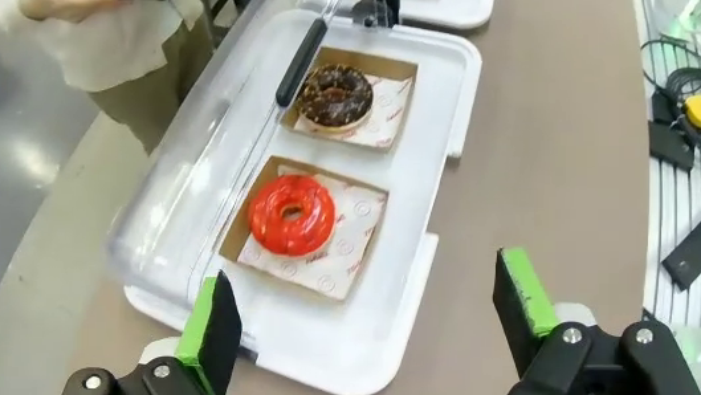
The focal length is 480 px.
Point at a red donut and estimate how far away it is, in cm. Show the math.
Pixel: (290, 214)
Edges: (249, 215), (334, 215)
Apparent size = 334 - 249 = 85 px
Real size ≈ 8.8 cm
Distance = focal length × real size / apparent size = 480 × 8.8 / 85 = 49.7 cm
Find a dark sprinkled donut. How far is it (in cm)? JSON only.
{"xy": [335, 98], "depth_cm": 56.9}
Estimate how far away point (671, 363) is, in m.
0.08
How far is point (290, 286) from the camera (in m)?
0.47
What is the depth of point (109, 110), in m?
0.98
